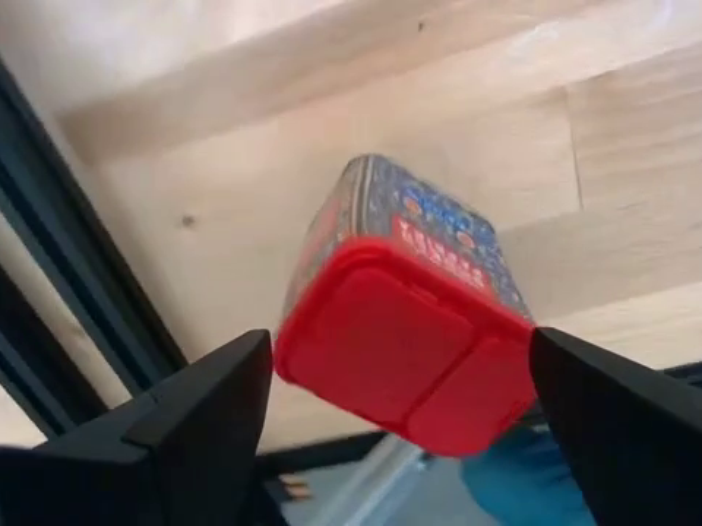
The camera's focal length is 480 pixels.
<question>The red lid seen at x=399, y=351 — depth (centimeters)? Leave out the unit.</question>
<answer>11.7</answer>
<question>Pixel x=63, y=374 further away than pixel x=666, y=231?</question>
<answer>yes</answer>
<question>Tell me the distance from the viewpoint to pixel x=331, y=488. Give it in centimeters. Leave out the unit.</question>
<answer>23.5</answer>
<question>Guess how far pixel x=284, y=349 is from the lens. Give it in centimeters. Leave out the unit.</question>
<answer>12.0</answer>
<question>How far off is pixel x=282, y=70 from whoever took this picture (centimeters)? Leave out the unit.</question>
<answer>16.5</answer>
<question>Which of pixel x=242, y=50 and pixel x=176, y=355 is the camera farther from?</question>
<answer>pixel x=176, y=355</answer>
